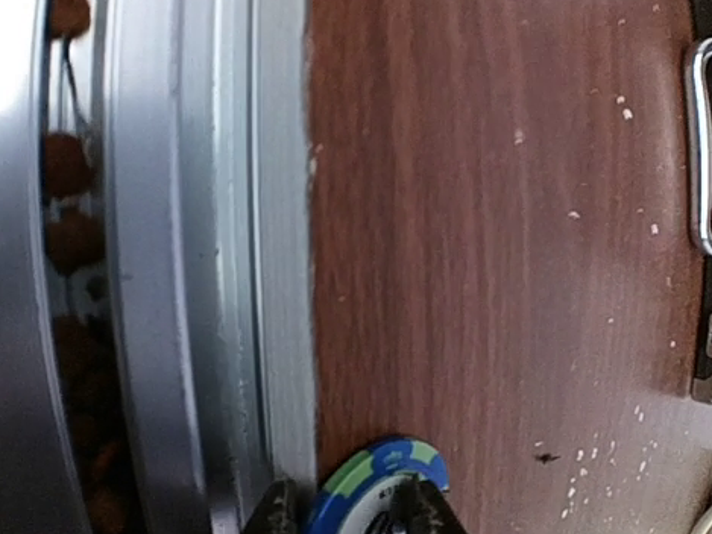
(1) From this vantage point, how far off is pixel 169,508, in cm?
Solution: 7 cm
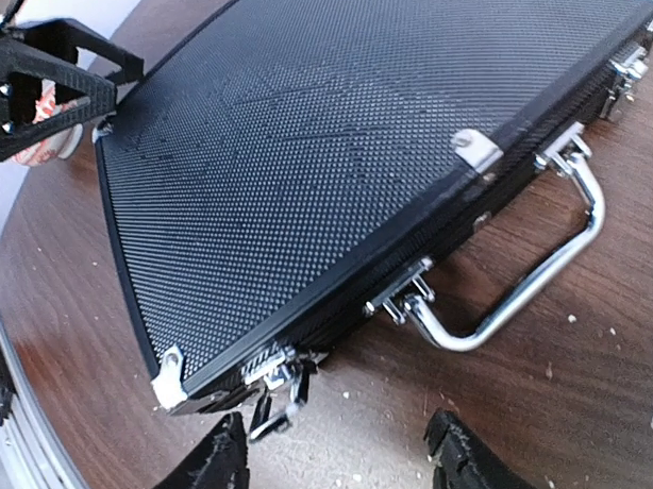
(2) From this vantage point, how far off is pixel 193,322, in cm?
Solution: 13 cm
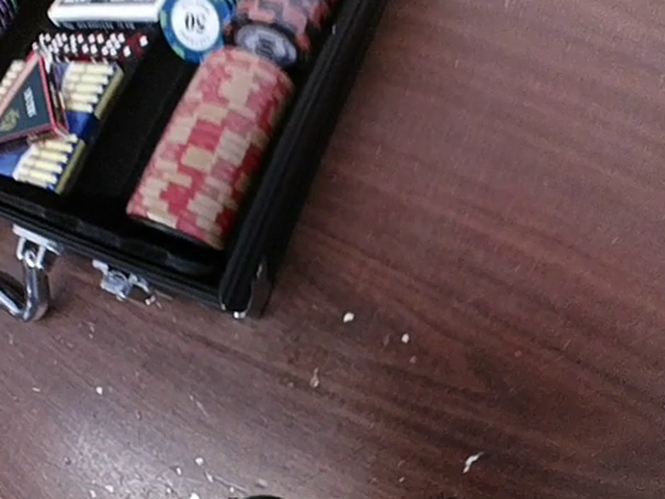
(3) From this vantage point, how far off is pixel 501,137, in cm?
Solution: 18 cm
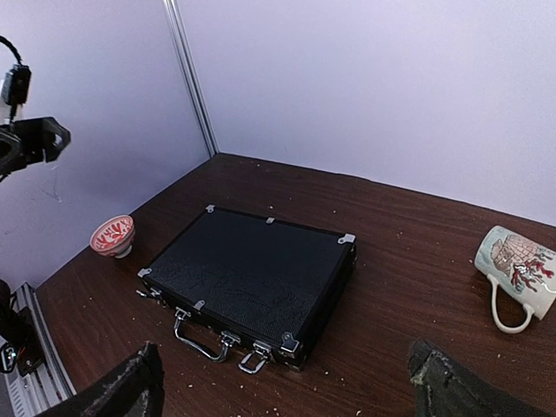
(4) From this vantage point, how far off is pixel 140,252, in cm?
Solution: 59 cm
